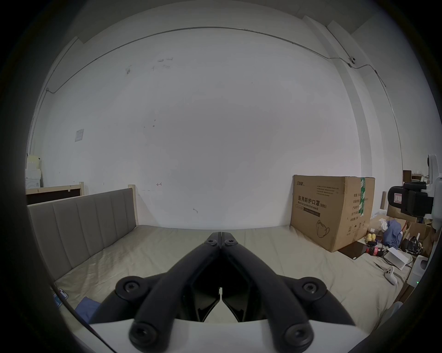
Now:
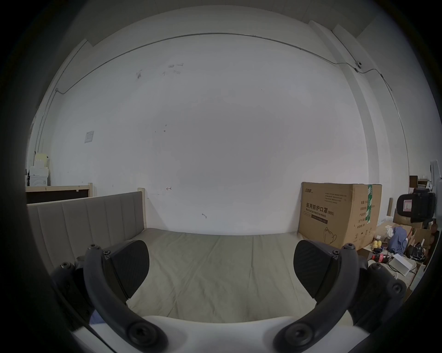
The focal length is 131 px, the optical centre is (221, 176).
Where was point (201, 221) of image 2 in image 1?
[192, 216]
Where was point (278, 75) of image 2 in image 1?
[270, 69]
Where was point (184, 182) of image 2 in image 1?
[174, 177]
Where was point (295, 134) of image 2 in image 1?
[285, 127]
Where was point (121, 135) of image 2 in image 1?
[111, 131]
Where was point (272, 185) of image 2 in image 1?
[263, 179]
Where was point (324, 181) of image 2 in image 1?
[316, 174]
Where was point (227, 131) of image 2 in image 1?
[217, 125]
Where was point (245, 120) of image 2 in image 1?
[235, 113]
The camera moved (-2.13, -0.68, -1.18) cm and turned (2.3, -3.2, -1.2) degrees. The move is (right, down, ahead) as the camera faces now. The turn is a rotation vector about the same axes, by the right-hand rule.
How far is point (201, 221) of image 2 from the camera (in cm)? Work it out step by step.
Match in image 1: (192, 216)
Lens distortion: small
Corrected for the turn = (192, 216) rotated by (-2.3, 3.2, 1.2) degrees = (198, 221)
Shift in x = 198 − 201 = -3 px, too small to triangulate
Depth by eye ≈ 110.4 cm
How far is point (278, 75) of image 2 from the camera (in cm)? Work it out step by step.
Match in image 1: (270, 69)
Lens distortion: too large to triangulate
Depth by eye ≈ 113.7 cm
